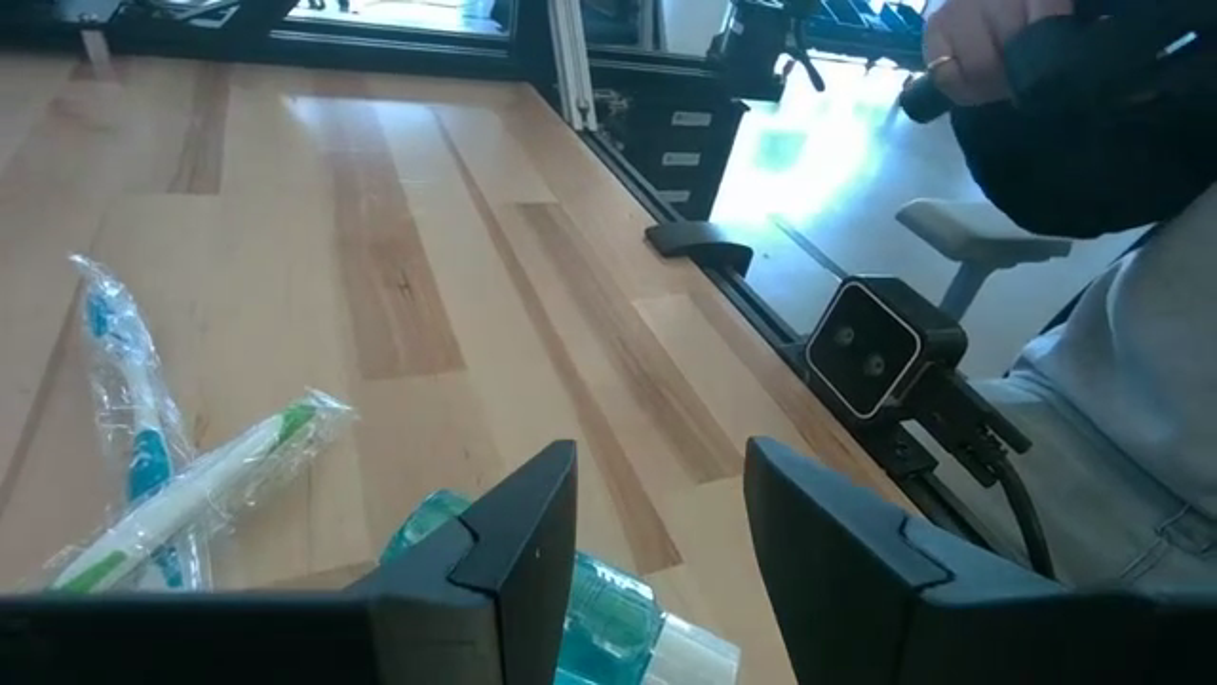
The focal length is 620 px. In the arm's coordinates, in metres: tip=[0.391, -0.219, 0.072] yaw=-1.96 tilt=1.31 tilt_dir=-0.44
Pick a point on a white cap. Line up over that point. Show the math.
White cap: pixel (695, 645)
Spot straight below the gripper: (609, 634)
Offset right in the image: about 0.021 m
Offset up in the image: about 0.001 m
Image right, in the arm's axes = (cos(yaw), sin(yaw)) = (cos(-1.96), sin(-1.96)) = (-0.379, -0.925)
Image up, in the arm's axes = (-sin(yaw), cos(yaw)) = (0.925, -0.379)
Move = offset right * image right + offset up * image up = 0.021 * (-0.379, -0.925) + 0.001 * (0.925, -0.379) = (-0.007, -0.020) m
Goal = tip + move = (0.391, -0.219) + (-0.007, -0.020) = (0.384, -0.239) m
Distance to move = sqrt((-0.007)^2 + (-0.020)^2) = 0.021 m
Lined up already (within 0.02 m)? 0.021 >= 0.02, so no
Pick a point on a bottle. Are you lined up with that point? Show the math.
Bottle: pixel (632, 645)
Spot straight below the gripper: (609, 634)
Offset right in the image: about 0.006 m
Offset up in the image: about -0.001 m
Image right, in the arm's axes = (cos(yaw), sin(yaw)) = (cos(-1.96), sin(-1.96)) = (-0.379, -0.925)
Image up, in the arm's axes = (-sin(yaw), cos(yaw)) = (0.925, -0.379)
Move = offset right * image right + offset up * image up = 0.006 * (-0.379, -0.925) + (-0.001) * (0.925, -0.379) = (-0.003, -0.005) m
Goal = tip + move = (0.391, -0.219) + (-0.003, -0.005) = (0.388, -0.224) m
Distance to move = sqrt((-0.003)^2 + (-0.005)^2) = 0.006 m
Lined up (within 0.02 m)? 0.006 < 0.02, so yes
